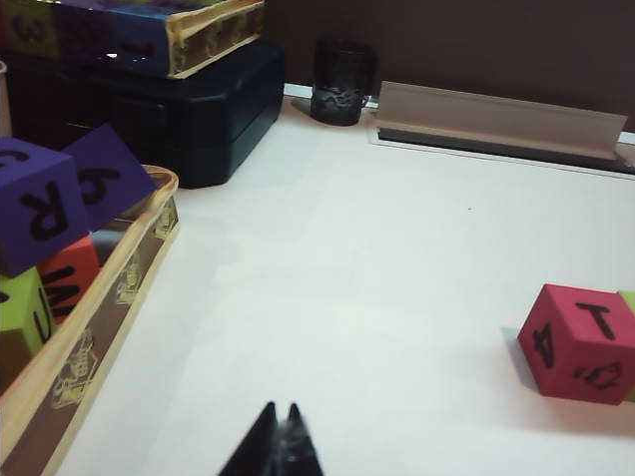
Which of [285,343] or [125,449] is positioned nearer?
[125,449]

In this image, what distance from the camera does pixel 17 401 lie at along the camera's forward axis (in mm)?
182

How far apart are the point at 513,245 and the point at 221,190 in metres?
0.29

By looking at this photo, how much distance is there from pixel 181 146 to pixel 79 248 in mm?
175

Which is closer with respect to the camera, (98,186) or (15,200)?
(15,200)

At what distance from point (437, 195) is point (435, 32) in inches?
11.44

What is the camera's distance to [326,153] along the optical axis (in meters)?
0.56

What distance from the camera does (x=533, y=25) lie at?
63.2cm

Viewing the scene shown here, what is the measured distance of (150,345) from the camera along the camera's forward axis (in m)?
0.28

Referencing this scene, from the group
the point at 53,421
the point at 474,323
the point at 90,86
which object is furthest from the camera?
the point at 90,86

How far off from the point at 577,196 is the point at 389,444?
17.08 inches

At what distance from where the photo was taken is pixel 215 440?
23.2cm

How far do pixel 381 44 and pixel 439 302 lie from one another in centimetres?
46.0

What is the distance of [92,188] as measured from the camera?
0.950ft

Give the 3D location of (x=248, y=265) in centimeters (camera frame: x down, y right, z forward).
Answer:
(2.2, -5.4, 35.4)

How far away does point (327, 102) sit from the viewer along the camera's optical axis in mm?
636

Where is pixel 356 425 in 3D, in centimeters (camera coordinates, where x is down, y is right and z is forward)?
(10.3, 2.2, 24.8)

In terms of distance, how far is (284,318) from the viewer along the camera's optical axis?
309mm

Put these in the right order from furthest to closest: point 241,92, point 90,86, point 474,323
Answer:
point 241,92 → point 90,86 → point 474,323

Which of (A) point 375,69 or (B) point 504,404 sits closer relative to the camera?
(B) point 504,404

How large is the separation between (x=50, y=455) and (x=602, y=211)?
0.55 metres

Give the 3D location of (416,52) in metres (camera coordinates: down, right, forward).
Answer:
(-0.272, 0.145, 0.665)

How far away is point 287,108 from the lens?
67.8 centimetres
